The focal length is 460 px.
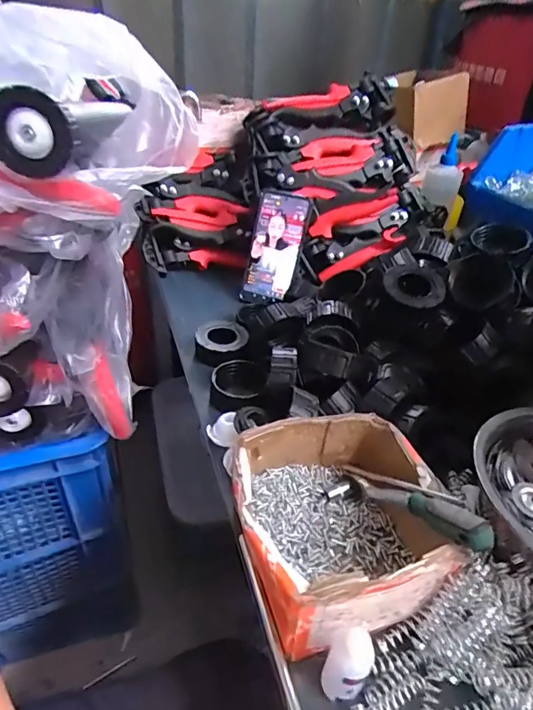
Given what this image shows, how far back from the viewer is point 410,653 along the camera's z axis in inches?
12.50

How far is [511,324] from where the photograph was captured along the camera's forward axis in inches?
19.59

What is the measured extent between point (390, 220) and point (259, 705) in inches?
25.95

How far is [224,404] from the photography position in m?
0.495

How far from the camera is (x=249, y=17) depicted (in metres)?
1.302

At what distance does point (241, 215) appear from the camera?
77.1 centimetres

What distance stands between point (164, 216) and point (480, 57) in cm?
86.6

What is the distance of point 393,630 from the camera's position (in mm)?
330

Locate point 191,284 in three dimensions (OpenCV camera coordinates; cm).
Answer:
(-12.3, -11.6, 75.8)

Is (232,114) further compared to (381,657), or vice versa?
(232,114)

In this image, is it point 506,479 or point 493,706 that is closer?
point 493,706

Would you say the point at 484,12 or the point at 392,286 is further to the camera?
the point at 484,12

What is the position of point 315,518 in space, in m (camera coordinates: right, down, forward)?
(0.042, 0.140, 0.396)

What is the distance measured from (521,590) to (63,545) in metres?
0.583

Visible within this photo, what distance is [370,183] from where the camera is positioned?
29.62 inches

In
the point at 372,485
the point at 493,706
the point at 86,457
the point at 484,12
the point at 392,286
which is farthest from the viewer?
the point at 484,12

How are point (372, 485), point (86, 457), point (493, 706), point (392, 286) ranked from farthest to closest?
1. point (86, 457)
2. point (392, 286)
3. point (372, 485)
4. point (493, 706)

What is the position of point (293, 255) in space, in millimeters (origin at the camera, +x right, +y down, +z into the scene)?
(40, -146, 678)

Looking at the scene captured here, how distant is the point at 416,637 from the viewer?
321 millimetres

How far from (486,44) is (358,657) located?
4.123 feet

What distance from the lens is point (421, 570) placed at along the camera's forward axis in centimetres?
29.9

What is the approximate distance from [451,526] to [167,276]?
58.4 cm

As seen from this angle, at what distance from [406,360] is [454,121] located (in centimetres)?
68.8
